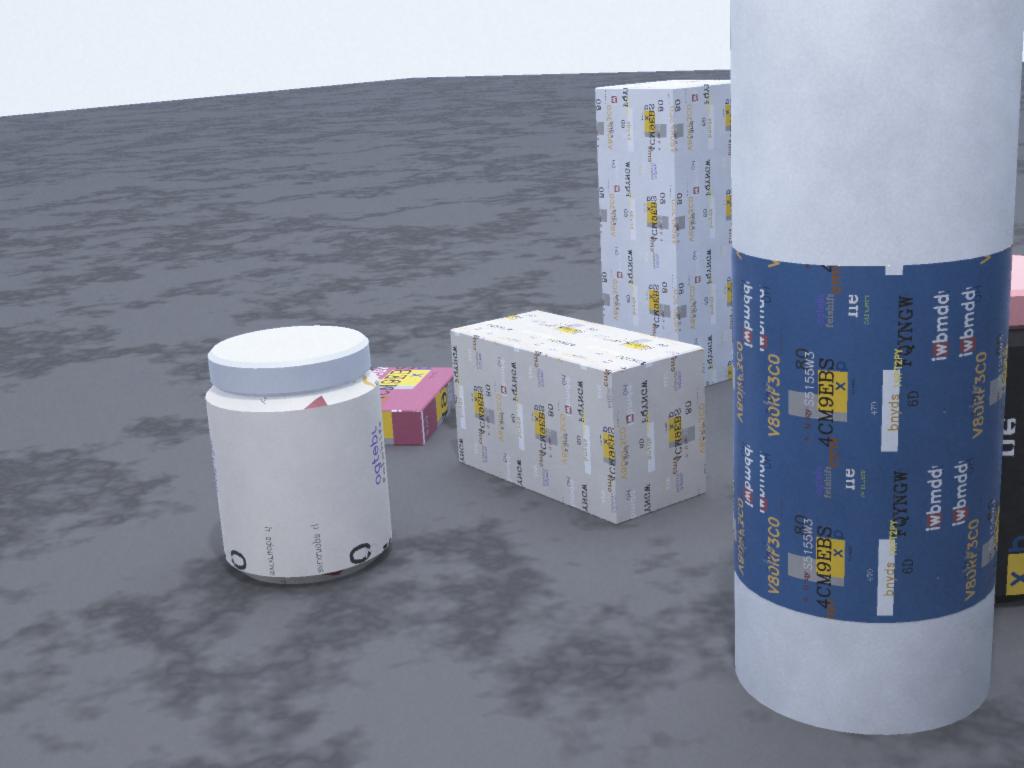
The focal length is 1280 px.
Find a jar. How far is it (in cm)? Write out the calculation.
Position in the image: (298, 453)
Edge pixels: (284, 327), (315, 581)
Apparent size = sqrt((315 - 284)^2 + (581 - 327)^2) = 256 px
Real size ≈ 11.6 cm
Depth = focal length * real size / apparent size = 1280 * 11.6 / 256 = 58.0 cm
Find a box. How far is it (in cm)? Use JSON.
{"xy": [668, 213], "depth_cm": 77.8}
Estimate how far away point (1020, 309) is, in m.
0.470
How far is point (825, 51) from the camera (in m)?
0.366
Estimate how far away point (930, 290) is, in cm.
37.8
